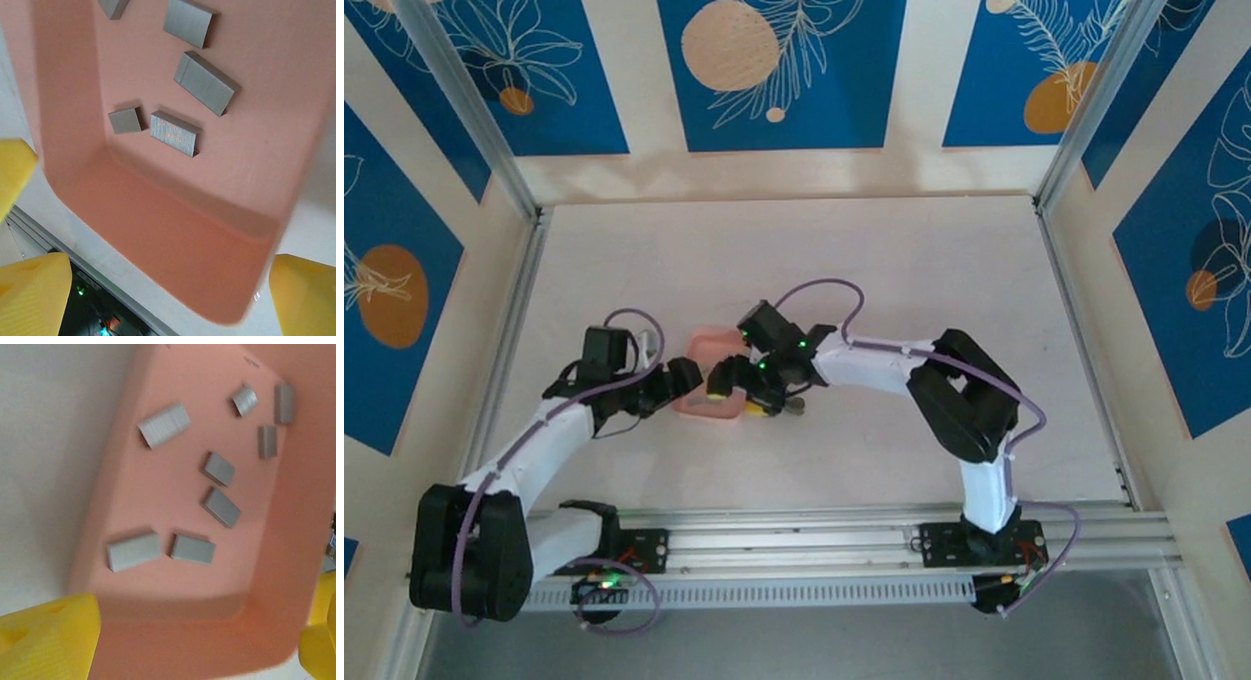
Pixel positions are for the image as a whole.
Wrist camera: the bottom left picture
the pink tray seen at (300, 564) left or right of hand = right
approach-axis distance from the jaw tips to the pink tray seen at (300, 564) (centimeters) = 7.6
